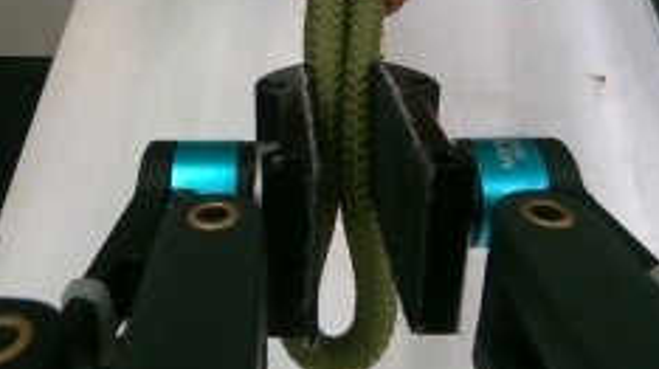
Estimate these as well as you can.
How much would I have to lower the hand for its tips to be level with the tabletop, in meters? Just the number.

0.134

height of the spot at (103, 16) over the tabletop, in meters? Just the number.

0.000

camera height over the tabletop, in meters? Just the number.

0.231

